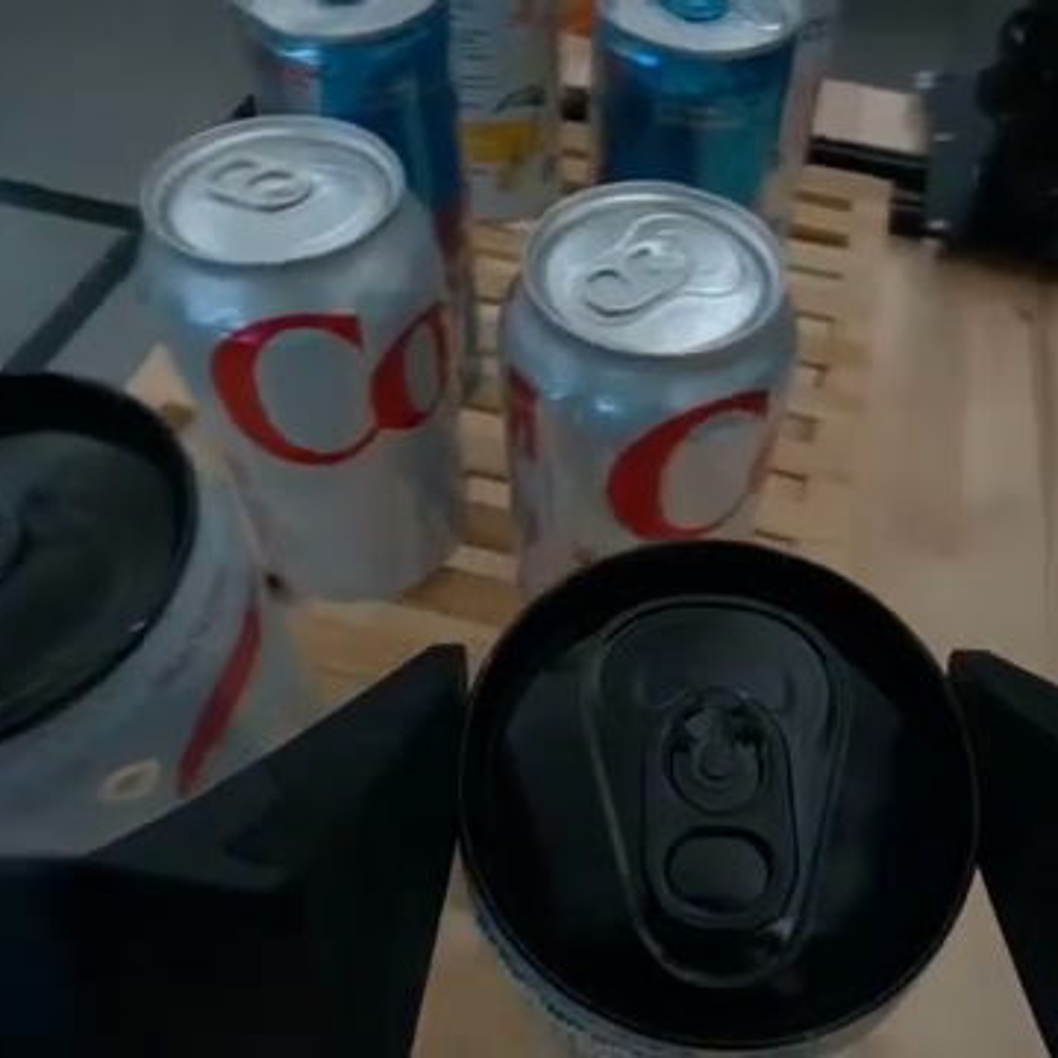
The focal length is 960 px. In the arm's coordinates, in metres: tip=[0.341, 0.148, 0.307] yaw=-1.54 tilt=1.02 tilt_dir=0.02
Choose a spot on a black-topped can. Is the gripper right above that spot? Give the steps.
Black-topped can: pixel (718, 792)
Going straight down, the gripper lands at: (732, 704)
Gap right in the image ≈ -0.002 m
Gap up in the image ≈ -0.014 m
Image right, in the arm's axes = (cos(yaw), sin(yaw)) = (cos(-1.54), sin(-1.54)) = (0.031, -1.000)
Image up, in the arm's axes = (-sin(yaw), cos(yaw)) = (1.000, 0.031)
Move = gap right × image right + gap up × image up = -0.002 × (0.031, -1.000) + (-0.014) × (1.000, 0.031) = (-0.014, 0.002) m
Target = tip + move = (0.341, 0.148) + (-0.014, 0.002) = (0.327, 0.150) m
Distance to move = √((-0.014)² + 0.002²) = 0.014 m
Lined up (within 0.02 m)? 0.014 < 0.02, so yes
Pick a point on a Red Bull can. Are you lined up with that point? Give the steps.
Red Bull can: pixel (348, 57)
Going straight down, the gripper lands at: (732, 704)
Gap right in the image ≈ -0.080 m
Gap up in the image ≈ 0.171 m
Image right, in the arm's axes = (cos(yaw), sin(yaw)) = (cos(-1.54), sin(-1.54)) = (0.031, -1.000)
Image up, in the arm's axes = (-sin(yaw), cos(yaw)) = (1.000, 0.031)
Move = gap right × image right + gap up × image up = -0.080 × (0.031, -1.000) + 0.171 × (1.000, 0.031) = (0.169, 0.085) m
Target = tip + move = (0.341, 0.148) + (0.169, 0.085) = (0.510, 0.233) m
Distance to move = √(0.169² + 0.085²) = 0.189 m
Lined up (within 0.02 m)? 0.189 ≥ 0.02, so no
